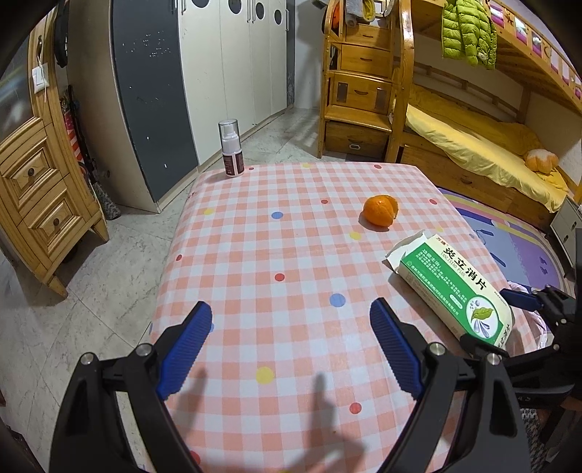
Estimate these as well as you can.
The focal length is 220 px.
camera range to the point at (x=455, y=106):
149.5 centimeters
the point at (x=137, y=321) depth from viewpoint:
60.3 centimeters
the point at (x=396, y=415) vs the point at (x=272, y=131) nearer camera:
The point at (x=396, y=415)
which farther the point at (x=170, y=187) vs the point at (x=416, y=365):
The point at (x=170, y=187)
